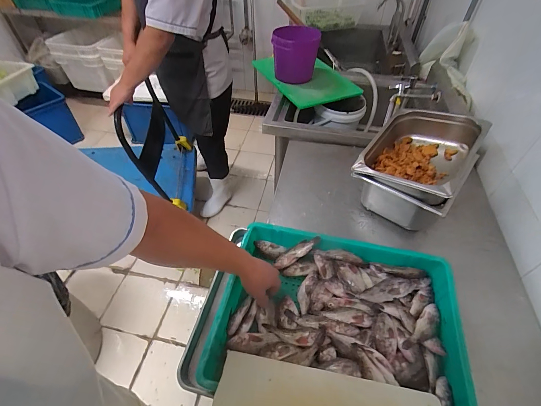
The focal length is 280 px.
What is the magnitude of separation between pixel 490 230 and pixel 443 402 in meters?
0.60

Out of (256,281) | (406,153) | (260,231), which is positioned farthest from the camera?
(406,153)

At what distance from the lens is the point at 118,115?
1.17 m

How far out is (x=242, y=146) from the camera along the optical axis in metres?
2.45

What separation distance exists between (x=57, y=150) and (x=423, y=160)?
36.55 inches

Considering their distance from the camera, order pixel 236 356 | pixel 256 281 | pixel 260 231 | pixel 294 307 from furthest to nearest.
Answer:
pixel 260 231 > pixel 294 307 > pixel 256 281 > pixel 236 356

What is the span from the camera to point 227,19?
2.38 metres

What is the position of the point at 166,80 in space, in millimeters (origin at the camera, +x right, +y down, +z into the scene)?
(-475, -557, 1294)

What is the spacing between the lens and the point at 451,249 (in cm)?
84.8

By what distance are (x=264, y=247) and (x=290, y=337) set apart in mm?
246

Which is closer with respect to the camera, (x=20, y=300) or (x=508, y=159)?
(x=20, y=300)

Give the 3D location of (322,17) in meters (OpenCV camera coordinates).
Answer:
(0.397, -1.410, 2.159)

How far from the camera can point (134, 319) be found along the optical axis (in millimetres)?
1465

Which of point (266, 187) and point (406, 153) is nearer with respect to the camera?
point (406, 153)

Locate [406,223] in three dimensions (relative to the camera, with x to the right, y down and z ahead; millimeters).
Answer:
(408, 61, 852)

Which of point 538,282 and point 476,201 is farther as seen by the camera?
point 476,201

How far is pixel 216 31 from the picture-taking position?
4.143ft

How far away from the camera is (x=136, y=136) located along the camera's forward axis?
230.3cm

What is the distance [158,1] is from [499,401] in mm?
1421

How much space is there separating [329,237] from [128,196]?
0.53 m

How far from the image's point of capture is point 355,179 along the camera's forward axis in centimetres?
102.0

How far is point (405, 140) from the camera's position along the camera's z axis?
0.98 m

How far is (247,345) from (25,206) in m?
0.51
